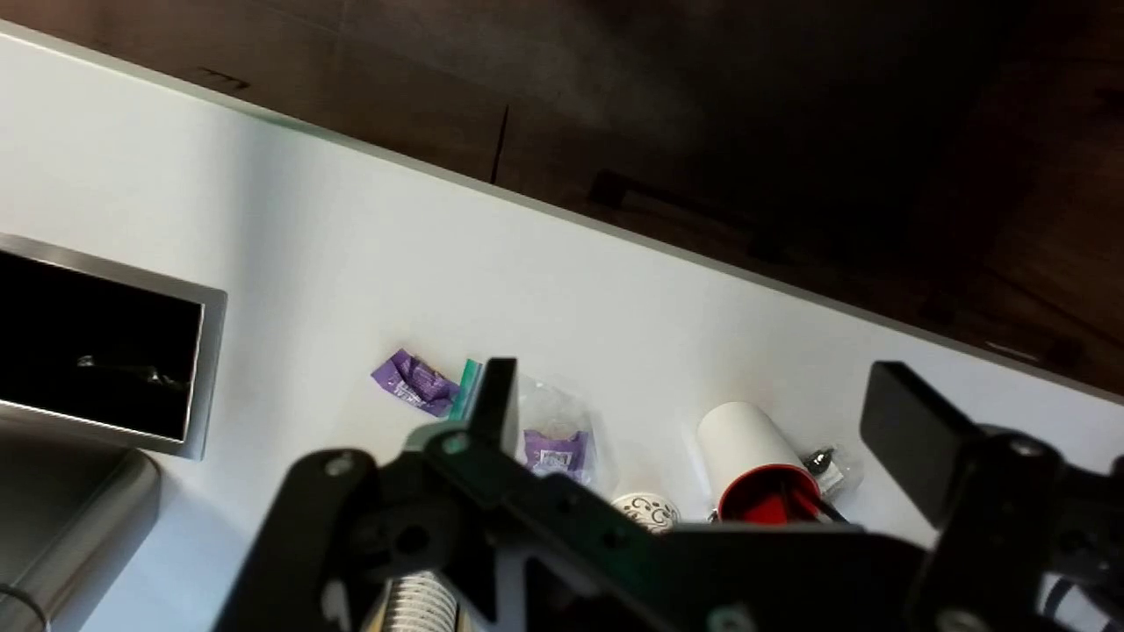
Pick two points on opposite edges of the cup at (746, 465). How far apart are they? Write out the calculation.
Physical span ≈ 8.0 cm
Edges: (707, 475), (795, 454)
Span in the image = sqrt((795 - 707)^2 + (475 - 454)^2) = 90 px
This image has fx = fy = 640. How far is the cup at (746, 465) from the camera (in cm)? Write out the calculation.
Depth = focal length * physical span / span in the image = 640 * 8.0 / 90 = 56.9 cm
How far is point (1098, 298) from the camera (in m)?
1.124
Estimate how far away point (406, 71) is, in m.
1.377
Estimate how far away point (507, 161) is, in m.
1.464
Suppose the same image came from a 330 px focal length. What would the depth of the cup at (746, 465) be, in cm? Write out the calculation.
Depth = focal length * physical span / span in the image = 330 * 8.0 / 90 = 29.3 cm
